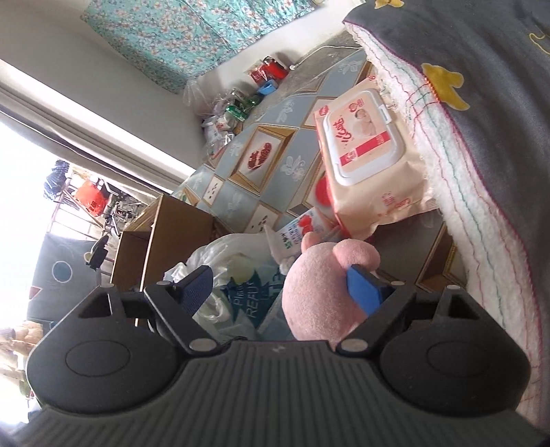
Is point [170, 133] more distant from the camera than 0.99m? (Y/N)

Y

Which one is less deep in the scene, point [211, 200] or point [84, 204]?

Point [211, 200]

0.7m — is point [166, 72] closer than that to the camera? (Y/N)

N

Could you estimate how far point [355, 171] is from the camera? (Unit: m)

About 0.24m

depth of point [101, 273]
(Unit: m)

About 2.11m

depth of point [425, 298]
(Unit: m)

About 0.08m

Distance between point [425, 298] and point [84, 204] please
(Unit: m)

About 2.45m

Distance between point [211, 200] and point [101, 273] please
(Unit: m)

About 2.37m

